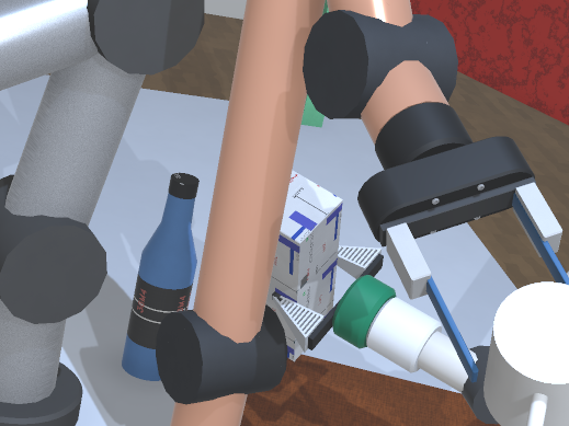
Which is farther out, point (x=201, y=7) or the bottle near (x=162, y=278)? The bottle near (x=162, y=278).
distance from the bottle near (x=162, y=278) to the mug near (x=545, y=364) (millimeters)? Approx. 643 millimetres.
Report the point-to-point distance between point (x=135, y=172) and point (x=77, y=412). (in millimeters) Approx. 706 millimetres.
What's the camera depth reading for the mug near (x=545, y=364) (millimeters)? Approx. 746 millimetres.
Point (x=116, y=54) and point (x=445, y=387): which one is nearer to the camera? Point (x=116, y=54).
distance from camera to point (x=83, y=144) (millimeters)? Approx. 1125 millimetres.
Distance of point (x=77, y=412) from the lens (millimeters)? Approx. 1250 millimetres.
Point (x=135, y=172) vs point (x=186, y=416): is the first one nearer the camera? No.
